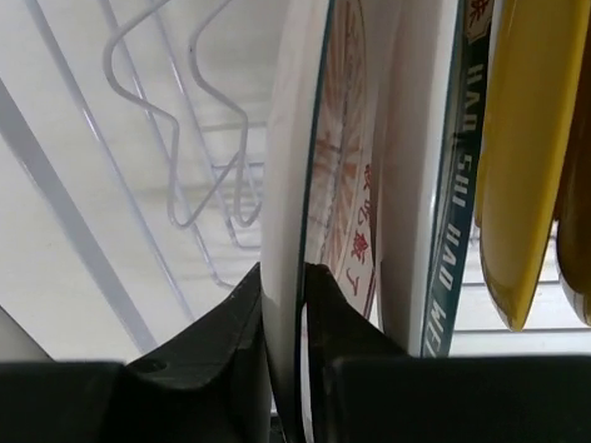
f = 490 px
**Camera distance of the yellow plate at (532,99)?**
4.3 inches

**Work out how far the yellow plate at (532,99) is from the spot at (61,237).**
13.0 inches

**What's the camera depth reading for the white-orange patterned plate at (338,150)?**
6.5 inches

